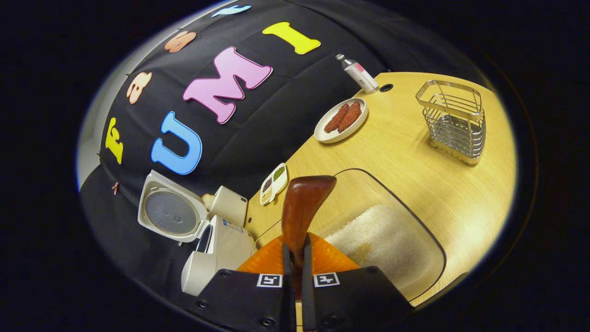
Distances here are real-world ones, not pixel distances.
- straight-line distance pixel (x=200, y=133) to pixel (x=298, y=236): 70.8 centimetres
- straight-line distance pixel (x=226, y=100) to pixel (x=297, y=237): 65.9 centimetres
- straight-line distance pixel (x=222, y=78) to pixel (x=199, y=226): 67.6 centimetres
